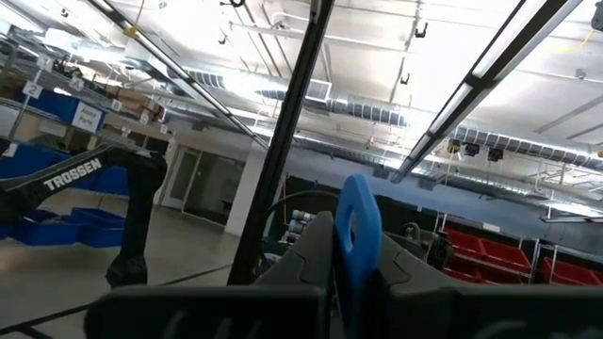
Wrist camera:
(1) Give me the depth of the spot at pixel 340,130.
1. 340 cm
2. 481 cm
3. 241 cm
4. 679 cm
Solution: 2. 481 cm
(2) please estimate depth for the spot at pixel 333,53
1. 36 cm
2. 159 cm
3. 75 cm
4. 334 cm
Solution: 4. 334 cm
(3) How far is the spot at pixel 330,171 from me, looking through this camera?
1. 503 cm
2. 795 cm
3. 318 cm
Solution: 1. 503 cm
